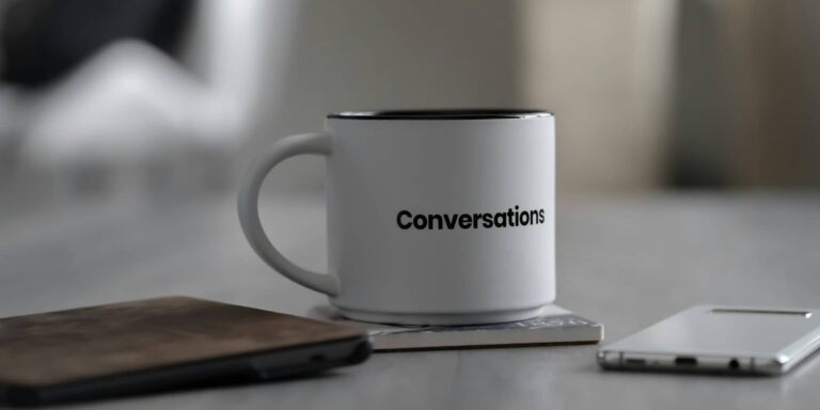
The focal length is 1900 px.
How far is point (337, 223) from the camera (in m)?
0.748
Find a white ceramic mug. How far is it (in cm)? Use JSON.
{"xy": [427, 215], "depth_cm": 72.1}
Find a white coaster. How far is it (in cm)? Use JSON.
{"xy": [476, 333], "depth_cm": 71.8}
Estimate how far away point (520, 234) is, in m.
0.734
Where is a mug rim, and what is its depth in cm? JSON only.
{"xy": [442, 114], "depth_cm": 77.4}
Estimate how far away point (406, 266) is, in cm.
72.3
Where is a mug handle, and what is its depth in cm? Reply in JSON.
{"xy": [253, 209], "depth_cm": 74.2}
